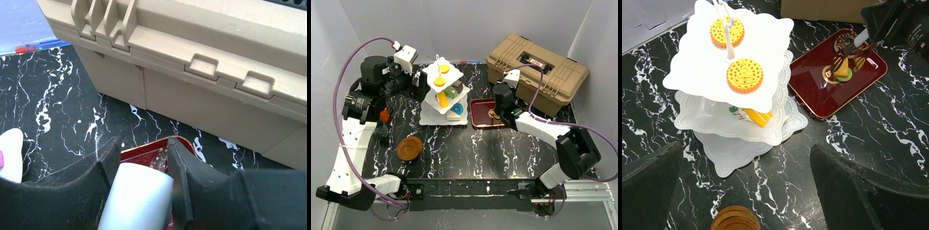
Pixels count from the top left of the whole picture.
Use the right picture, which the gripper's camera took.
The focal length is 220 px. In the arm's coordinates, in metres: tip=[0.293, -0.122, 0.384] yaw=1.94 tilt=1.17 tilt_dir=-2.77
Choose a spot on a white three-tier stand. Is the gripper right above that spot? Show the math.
White three-tier stand: at (696, 68)
Where the gripper would land: (749, 172)
Error right in the picture ≈ -0.068 m
Error up in the picture ≈ 0.123 m
Picture right, in the arm's axes = (cos(yaw), sin(yaw)) = (cos(1.94), sin(1.94)) = (-0.361, 0.933)
Picture up, in the arm's axes = (-sin(yaw), cos(yaw)) = (-0.933, -0.361)
Move = error right * picture right + error up * picture up = -0.068 * (-0.361, 0.933) + 0.123 * (-0.933, -0.361) = (-0.090, -0.108) m
New position = tip + move = (0.293, -0.122) + (-0.090, -0.108) = (0.203, -0.230) m
Distance to move = sqrt((-0.090)^2 + (-0.108)^2) = 0.141 m
Lined up (within 0.02 m)? 0.141 >= 0.02, so no
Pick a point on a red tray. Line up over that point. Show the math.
Red tray: at (810, 93)
Where the gripper would land: (749, 172)
Error right in the picture ≈ 0.157 m
Error up in the picture ≈ 0.195 m
Picture right, in the arm's axes = (cos(yaw), sin(yaw)) = (cos(1.94), sin(1.94)) = (-0.361, 0.933)
Picture up, in the arm's axes = (-sin(yaw), cos(yaw)) = (-0.933, -0.361)
Move = error right * picture right + error up * picture up = 0.157 * (-0.361, 0.933) + 0.195 * (-0.933, -0.361) = (-0.239, 0.076) m
New position = tip + move = (0.293, -0.122) + (-0.239, 0.076) = (0.054, -0.046) m
Distance to move = sqrt((-0.239)^2 + 0.076^2) = 0.251 m
Already lined up (within 0.02 m)? 0.251 >= 0.02, so no
